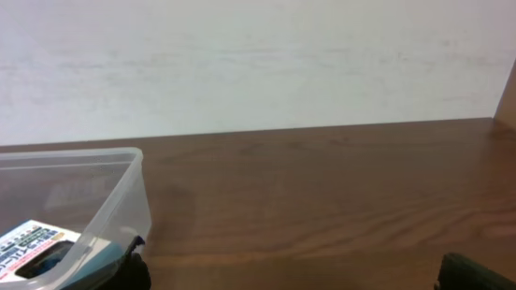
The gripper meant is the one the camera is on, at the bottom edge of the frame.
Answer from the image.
Euclidean distance, fingertips → the container at (74,190)? Answer in a sentence. Right now, the container at (74,190) is 36.9 cm from the gripper tips.
